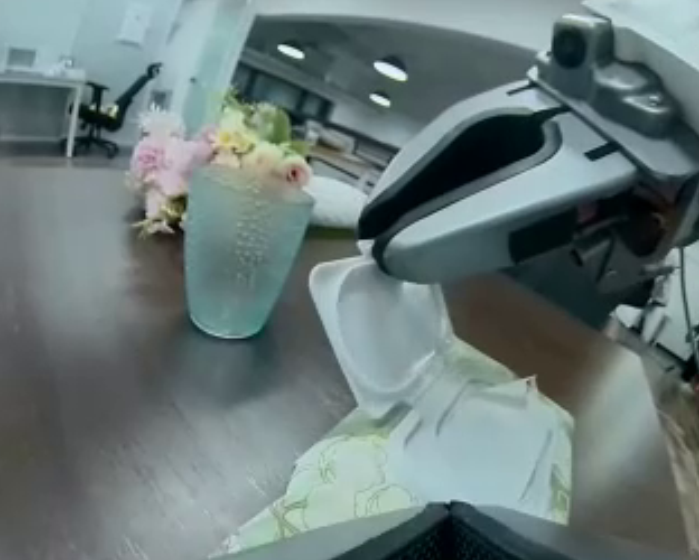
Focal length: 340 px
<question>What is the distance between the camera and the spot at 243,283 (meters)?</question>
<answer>0.21 m</answer>
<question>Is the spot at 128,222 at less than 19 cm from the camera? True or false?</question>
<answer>false</answer>
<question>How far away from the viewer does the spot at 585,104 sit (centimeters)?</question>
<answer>12 cm</answer>
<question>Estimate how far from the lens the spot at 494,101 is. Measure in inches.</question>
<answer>6 in</answer>
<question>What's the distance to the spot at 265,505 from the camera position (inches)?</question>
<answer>5 in</answer>
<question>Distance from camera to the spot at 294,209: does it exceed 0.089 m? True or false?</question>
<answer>true</answer>
